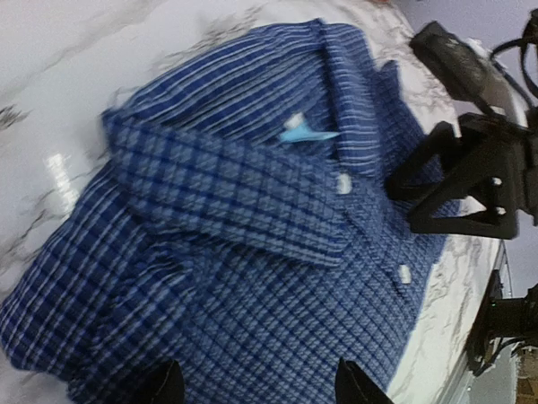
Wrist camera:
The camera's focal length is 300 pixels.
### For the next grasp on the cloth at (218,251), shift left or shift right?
left

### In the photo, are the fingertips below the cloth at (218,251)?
yes

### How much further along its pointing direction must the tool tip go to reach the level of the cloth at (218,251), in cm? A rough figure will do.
5 cm

